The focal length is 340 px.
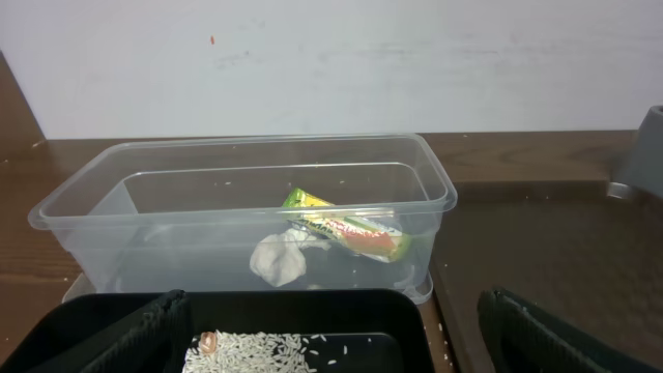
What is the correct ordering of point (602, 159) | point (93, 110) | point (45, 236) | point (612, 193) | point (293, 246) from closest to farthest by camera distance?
1. point (293, 246)
2. point (45, 236)
3. point (612, 193)
4. point (602, 159)
5. point (93, 110)

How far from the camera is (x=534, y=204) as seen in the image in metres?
0.417

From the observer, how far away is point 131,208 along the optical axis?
0.361m

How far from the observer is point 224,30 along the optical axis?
53.6cm

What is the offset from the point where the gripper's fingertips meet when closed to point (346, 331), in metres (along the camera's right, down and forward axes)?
(0.011, 0.082, 0.175)

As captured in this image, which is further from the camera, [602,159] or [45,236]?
[602,159]

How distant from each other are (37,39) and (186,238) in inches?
21.71

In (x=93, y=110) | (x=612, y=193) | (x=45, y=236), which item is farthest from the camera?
(x=93, y=110)

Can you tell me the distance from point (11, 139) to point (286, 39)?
0.514 meters

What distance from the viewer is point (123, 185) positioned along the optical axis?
35.2cm

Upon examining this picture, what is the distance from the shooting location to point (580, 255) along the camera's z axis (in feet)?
1.113

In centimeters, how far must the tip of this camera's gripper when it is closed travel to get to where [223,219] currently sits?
16.4

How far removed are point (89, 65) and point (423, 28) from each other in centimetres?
56.0

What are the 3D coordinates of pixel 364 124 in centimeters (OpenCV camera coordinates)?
(5.4, -11.3, 61.4)

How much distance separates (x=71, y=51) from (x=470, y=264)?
684 millimetres

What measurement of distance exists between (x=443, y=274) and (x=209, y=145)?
27.0cm

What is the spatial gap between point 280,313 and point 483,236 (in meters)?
0.234

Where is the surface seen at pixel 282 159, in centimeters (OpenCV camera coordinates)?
(-5.6, -3.0, 36.3)

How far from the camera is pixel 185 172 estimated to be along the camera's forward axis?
0.369 metres

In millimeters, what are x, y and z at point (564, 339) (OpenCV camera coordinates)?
(44, 29, 64)

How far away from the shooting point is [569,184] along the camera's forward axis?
43.6cm

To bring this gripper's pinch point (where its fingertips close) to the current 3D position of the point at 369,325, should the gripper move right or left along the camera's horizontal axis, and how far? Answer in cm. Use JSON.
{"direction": "right", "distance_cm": 2.9}

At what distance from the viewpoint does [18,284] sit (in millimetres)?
327

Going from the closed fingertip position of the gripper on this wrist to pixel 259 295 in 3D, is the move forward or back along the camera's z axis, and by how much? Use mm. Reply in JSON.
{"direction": "forward", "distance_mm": 166}

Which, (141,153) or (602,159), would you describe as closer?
(141,153)

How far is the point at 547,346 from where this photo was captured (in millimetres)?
67

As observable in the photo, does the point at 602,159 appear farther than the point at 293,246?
Yes
